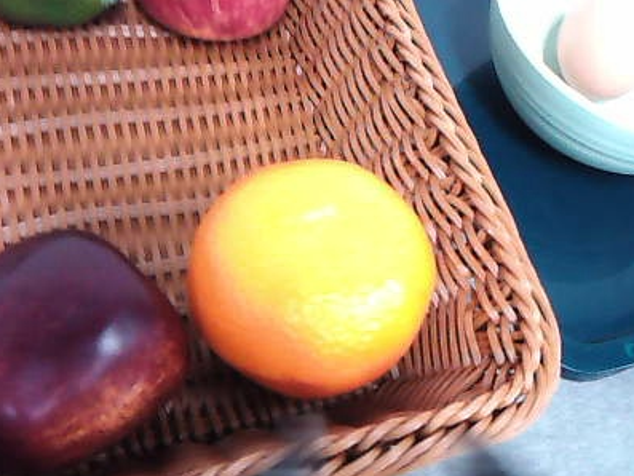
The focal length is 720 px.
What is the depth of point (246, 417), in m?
0.242
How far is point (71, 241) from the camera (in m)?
0.198
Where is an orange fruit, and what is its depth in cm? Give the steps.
Pixel: (312, 259)
Edge pixels: (203, 215), (416, 333)
Apparent span = √((416 - 203)² + (333 - 215)²) = 244 px
Actual span ≈ 7.4 cm
Distance = focal length × actual span / apparent span = 720 × 7.4 / 244 = 21.8 cm
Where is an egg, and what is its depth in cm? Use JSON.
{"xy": [606, 32], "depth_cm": 35.7}
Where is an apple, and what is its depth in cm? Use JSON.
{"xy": [59, 347], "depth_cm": 18.2}
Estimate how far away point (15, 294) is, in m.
0.184
